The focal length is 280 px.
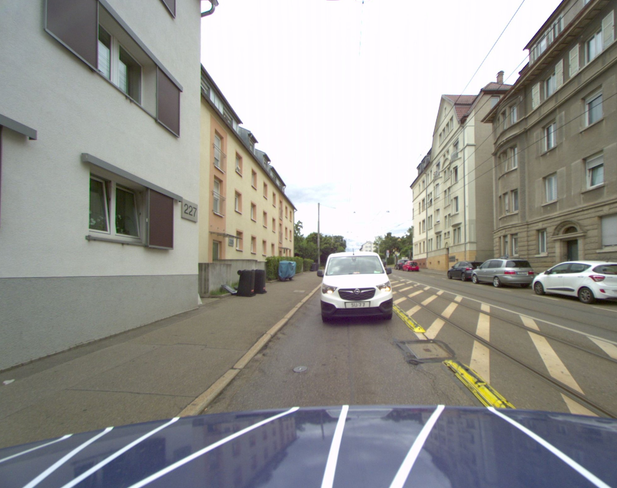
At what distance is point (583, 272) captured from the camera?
8.46 m

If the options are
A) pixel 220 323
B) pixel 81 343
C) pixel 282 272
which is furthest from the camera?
pixel 282 272

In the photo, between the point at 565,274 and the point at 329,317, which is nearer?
the point at 329,317

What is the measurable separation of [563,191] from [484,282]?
6.71 meters

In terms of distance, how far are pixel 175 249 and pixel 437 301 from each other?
8.76 metres

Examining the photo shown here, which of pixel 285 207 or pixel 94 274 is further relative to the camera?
pixel 285 207

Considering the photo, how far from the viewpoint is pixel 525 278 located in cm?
1292

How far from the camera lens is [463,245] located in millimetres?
27060

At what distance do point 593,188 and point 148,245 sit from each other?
18.8 m

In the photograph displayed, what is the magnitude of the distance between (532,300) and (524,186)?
1226 cm

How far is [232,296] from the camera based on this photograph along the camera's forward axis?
448 inches

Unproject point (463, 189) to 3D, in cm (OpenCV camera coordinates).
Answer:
(1583, -559, 2736)

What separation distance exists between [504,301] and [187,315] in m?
10.5

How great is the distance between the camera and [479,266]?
631 inches

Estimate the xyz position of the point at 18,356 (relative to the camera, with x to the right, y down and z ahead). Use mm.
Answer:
(-3729, 1493, 4146)

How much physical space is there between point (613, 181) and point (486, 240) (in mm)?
14816

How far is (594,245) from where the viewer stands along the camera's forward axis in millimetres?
12284

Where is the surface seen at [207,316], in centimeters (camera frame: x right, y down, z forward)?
(-276, 206, 828)

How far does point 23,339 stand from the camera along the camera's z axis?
4223 millimetres

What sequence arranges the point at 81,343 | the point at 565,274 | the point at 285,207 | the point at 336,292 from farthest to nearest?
the point at 285,207
the point at 565,274
the point at 336,292
the point at 81,343

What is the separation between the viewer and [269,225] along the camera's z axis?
27.4 metres

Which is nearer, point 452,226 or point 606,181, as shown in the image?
point 606,181

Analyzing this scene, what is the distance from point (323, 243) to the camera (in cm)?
4678
